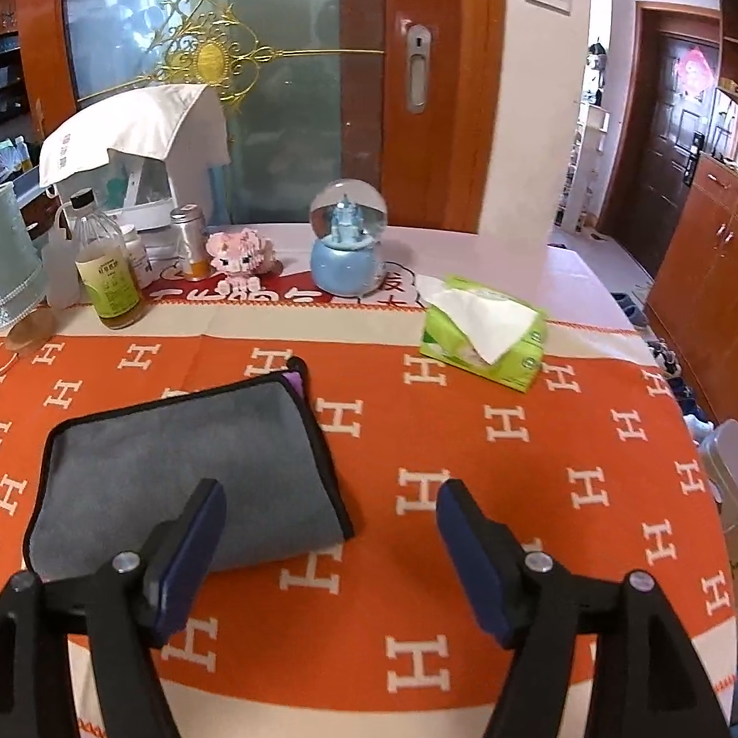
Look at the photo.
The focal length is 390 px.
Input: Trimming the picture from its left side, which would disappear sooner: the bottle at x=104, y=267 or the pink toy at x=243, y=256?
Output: the bottle
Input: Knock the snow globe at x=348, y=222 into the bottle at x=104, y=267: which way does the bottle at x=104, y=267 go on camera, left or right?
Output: left
